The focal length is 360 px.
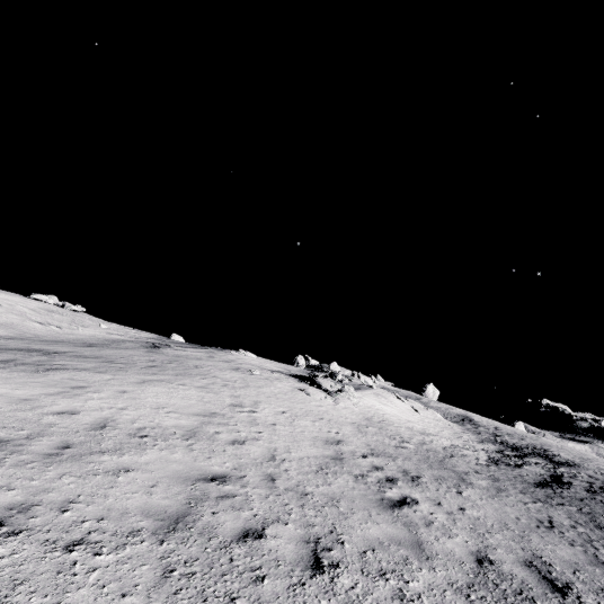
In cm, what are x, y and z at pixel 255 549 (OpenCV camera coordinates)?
(-66, 352, 491)

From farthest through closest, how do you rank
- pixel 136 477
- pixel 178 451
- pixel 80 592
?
pixel 178 451
pixel 136 477
pixel 80 592

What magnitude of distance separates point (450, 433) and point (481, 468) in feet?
22.3

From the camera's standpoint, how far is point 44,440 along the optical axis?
6818 mm

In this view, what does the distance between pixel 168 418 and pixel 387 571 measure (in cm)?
676

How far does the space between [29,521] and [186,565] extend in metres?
2.08

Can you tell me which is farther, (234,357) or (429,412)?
(429,412)

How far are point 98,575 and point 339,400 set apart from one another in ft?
45.4

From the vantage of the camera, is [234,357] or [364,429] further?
[234,357]

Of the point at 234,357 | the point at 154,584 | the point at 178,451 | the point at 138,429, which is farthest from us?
the point at 234,357

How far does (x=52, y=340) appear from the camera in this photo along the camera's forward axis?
1634cm

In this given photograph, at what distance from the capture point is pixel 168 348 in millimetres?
20960

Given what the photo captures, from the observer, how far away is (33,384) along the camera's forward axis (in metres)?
9.59

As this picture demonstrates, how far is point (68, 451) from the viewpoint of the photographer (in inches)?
258

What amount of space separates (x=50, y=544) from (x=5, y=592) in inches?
30.5

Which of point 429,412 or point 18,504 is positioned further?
point 429,412

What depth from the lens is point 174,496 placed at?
5865 mm

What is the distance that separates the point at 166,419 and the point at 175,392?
8.37 feet

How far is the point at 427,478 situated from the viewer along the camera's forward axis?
1031cm

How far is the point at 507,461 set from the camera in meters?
16.7

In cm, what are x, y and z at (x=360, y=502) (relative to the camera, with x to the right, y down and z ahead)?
(122, 427, 744)

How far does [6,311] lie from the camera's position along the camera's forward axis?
18498 millimetres

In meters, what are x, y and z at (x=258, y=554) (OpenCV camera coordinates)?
(-0.60, 3.52, 4.80)
